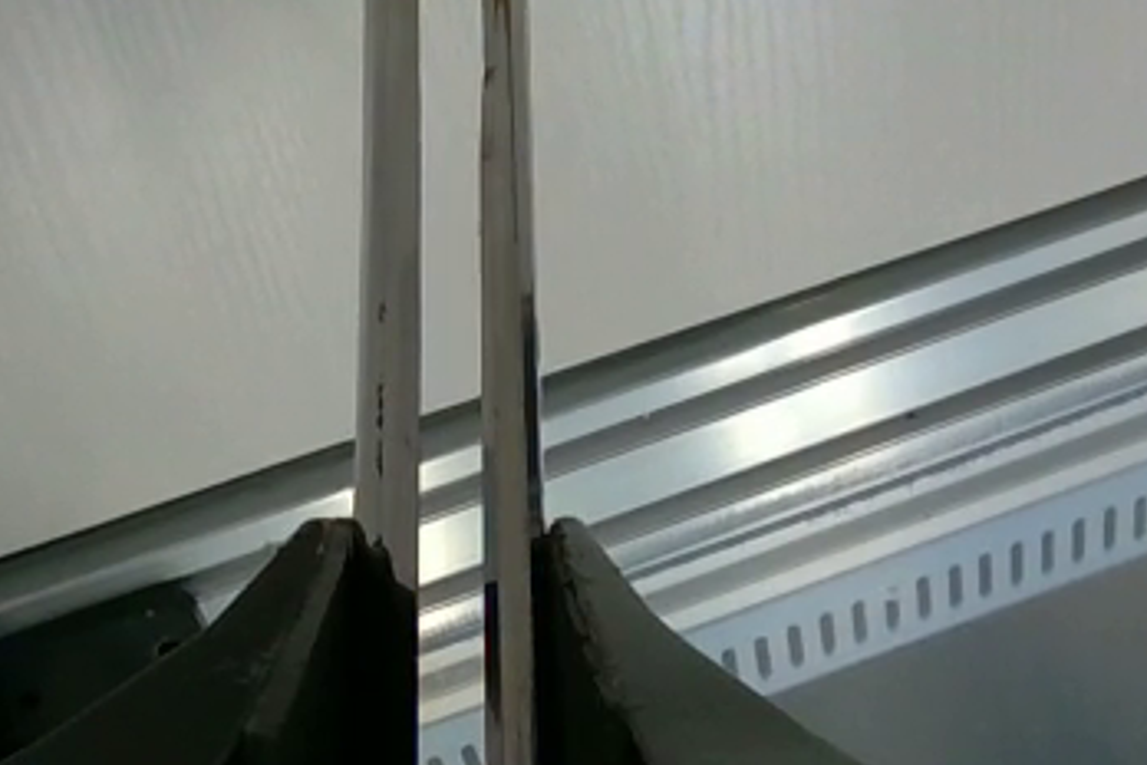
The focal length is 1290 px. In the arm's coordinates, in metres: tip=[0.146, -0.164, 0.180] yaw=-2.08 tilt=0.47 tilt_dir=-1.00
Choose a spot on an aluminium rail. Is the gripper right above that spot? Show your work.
Aluminium rail: at (950, 331)
Where the gripper would land: (278, 149)
Offset right in the image ≈ 0.187 m
Offset up in the image ≈ -0.066 m
Image right, in the arm's axes = (cos(yaw), sin(yaw)) = (cos(-2.08), sin(-2.08)) = (-0.487, -0.873)
Image up, in the arm's axes = (-sin(yaw), cos(yaw)) = (0.873, -0.487)
Move = offset right · image right + offset up · image up = 0.187 · (-0.487, -0.873) + (-0.066) · (0.873, -0.487) = (-0.149, -0.131) m
New position = tip + move = (0.146, -0.164) + (-0.149, -0.131) = (-0.003, -0.295) m
Length of the move = √((-0.149)² + (-0.131)²) = 0.198 m
Lined up (within 0.02 m)? 0.198 ≥ 0.02, so no
